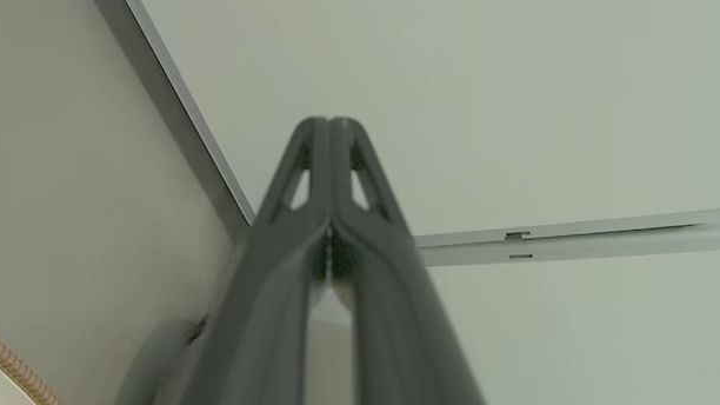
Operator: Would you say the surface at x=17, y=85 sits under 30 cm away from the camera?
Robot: No.
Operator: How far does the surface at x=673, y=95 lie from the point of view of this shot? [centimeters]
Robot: 66.9 cm.
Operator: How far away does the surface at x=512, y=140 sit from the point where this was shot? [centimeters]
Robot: 74.7 cm.
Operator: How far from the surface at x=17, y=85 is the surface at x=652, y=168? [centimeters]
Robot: 73.3 cm.
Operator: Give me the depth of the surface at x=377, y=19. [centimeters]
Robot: 64.1 cm.
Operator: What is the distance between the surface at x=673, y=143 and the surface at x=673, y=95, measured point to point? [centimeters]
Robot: 7.2 cm.
